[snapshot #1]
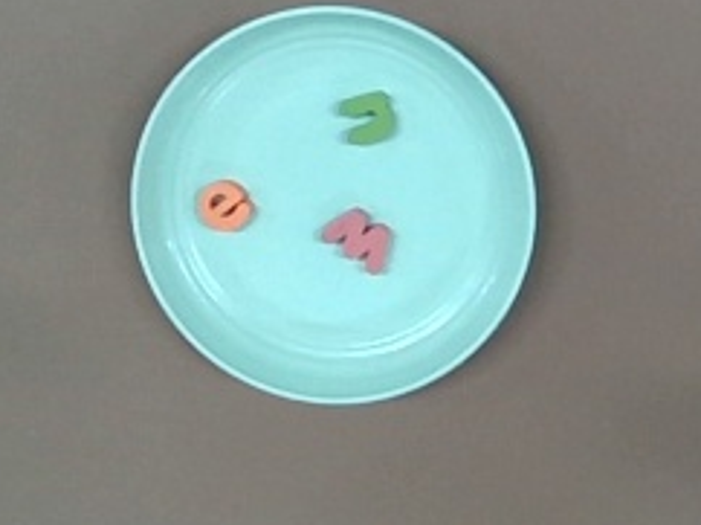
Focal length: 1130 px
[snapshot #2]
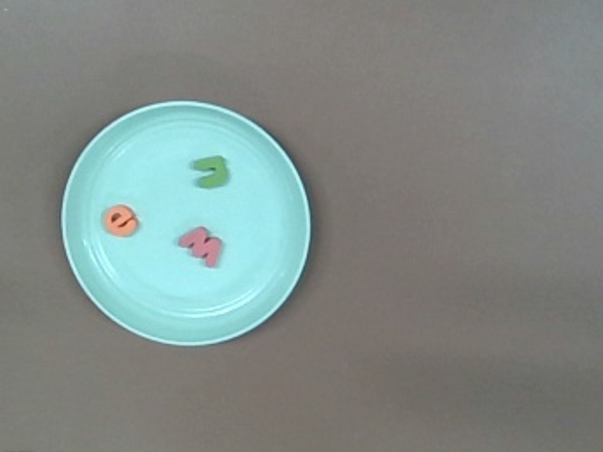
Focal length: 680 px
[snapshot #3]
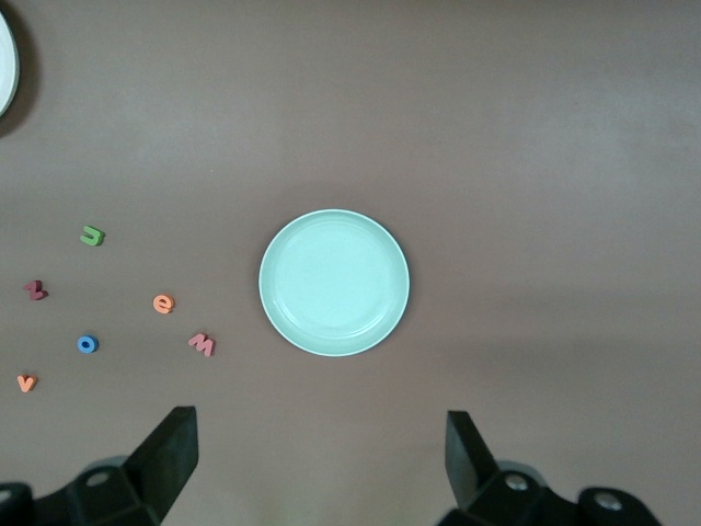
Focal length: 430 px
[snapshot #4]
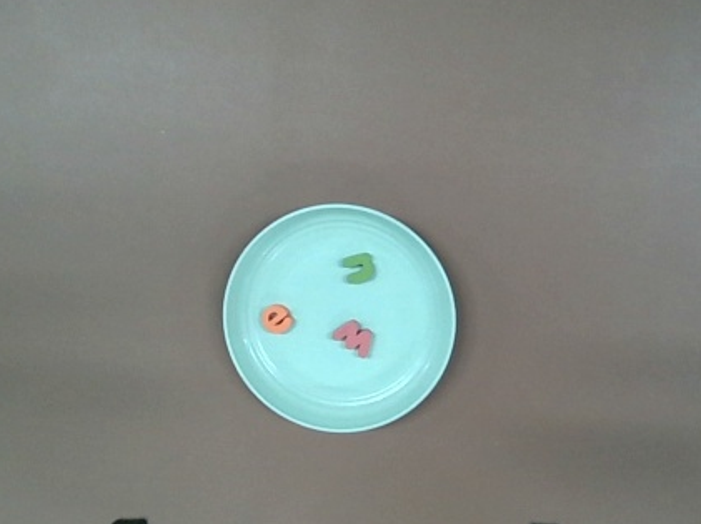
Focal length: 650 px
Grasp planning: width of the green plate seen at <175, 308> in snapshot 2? 20.0 cm
